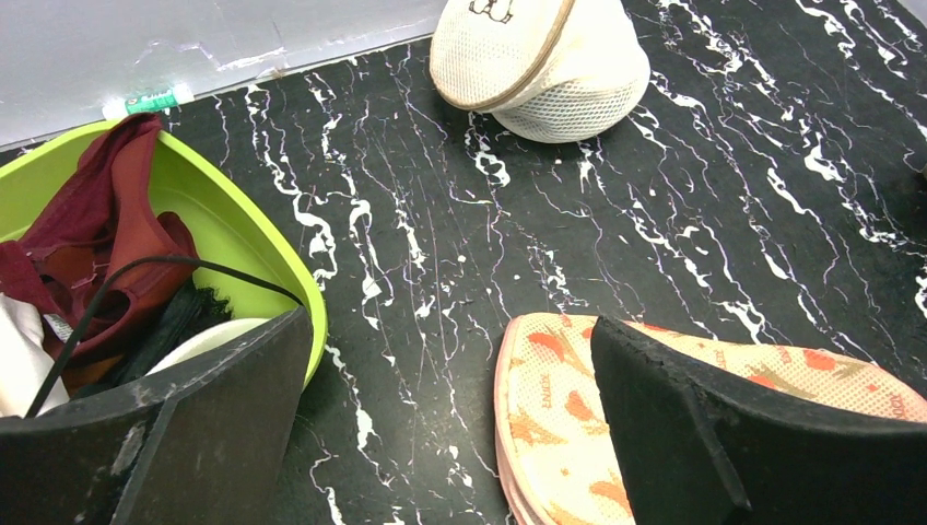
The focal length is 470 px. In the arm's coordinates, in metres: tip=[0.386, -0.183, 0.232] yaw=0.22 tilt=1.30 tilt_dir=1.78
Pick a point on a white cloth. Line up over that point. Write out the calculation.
White cloth: at (27, 363)
Where the gripper would land: (440, 416)
Error right in the image ≈ -0.233 m
Error up in the image ≈ 0.013 m
Image right, in the arm's axes = (cos(yaw), sin(yaw)) = (cos(0.22), sin(0.22)) = (0.976, 0.218)
Image up, in the arm's axes = (-sin(yaw), cos(yaw)) = (-0.218, 0.976)
Move = error right × image right + error up × image up = -0.233 × (0.976, 0.218) + 0.013 × (-0.218, 0.976) = (-0.230, -0.038) m
Goal = tip + move = (0.386, -0.183) + (-0.230, -0.038) = (0.156, -0.221) m
Distance to move = √((-0.230)² + (-0.038)²) = 0.233 m
Lined up before moving (within 0.02 m)? 0.233 ≥ 0.02, so no
